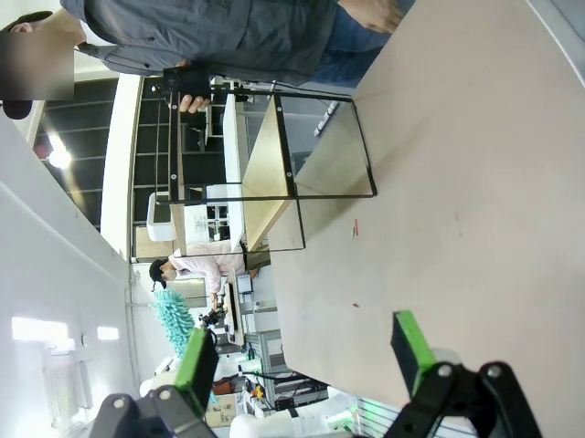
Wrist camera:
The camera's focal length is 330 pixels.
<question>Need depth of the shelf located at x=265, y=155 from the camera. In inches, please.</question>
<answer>24.9 in</answer>
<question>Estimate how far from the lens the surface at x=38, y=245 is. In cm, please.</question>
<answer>221.9 cm</answer>
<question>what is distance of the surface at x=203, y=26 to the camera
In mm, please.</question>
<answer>554 mm</answer>
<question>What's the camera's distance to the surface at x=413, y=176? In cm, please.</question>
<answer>45.8 cm</answer>
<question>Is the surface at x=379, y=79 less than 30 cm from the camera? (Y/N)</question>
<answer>N</answer>
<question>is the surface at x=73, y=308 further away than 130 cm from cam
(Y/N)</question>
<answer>Y</answer>
